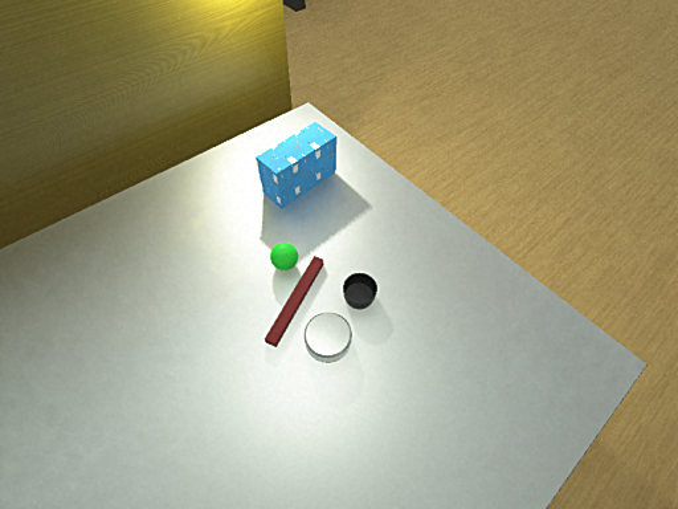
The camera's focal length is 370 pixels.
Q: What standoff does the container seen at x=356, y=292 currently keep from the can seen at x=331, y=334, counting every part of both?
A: 3 cm
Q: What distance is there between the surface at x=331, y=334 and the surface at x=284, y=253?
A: 18 cm
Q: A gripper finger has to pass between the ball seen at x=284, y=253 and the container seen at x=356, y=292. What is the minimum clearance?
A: 11 cm
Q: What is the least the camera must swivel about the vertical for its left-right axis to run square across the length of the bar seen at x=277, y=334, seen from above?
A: 22°
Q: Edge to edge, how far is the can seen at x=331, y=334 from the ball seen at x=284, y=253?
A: 12 cm
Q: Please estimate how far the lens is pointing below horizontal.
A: 56°
